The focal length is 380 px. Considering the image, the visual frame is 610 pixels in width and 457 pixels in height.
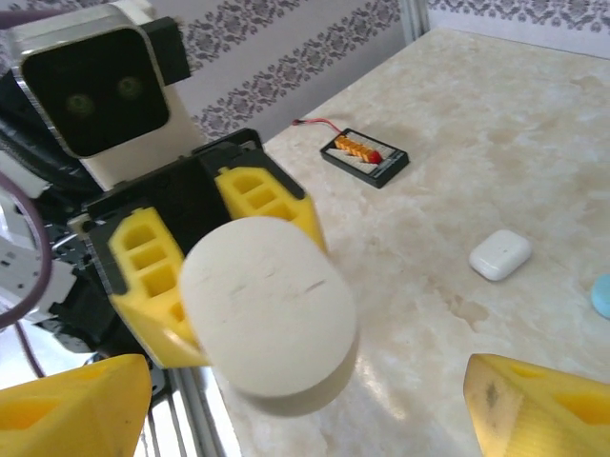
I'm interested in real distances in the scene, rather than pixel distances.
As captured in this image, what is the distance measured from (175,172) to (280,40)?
2.117 ft

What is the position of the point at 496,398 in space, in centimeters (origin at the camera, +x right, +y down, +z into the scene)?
(4.1, 3.6, 8.0)

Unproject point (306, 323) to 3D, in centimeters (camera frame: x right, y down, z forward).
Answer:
(0.0, 2.3, 9.6)

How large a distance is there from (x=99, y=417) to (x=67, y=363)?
0.606m

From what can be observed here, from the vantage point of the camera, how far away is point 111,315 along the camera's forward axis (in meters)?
0.452

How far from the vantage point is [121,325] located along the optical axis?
46.4 cm

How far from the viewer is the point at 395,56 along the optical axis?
77.7 centimetres

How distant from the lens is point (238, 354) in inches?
3.68

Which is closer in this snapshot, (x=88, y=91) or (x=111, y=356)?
(x=88, y=91)

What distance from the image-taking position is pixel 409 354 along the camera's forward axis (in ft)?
1.258

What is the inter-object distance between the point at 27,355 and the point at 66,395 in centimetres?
44.2

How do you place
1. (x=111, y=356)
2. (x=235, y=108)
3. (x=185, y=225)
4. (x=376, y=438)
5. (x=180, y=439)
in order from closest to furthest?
(x=185, y=225)
(x=376, y=438)
(x=180, y=439)
(x=111, y=356)
(x=235, y=108)

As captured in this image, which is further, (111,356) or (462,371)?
(111,356)

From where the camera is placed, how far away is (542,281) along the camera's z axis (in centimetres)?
37.9

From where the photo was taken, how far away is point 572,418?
6.2 cm

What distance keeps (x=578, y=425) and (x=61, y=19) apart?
0.177m

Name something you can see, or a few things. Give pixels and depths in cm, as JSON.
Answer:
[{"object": "beige marbled table", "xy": [496, 125], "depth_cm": 54.3}]

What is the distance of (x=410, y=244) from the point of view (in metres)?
0.469
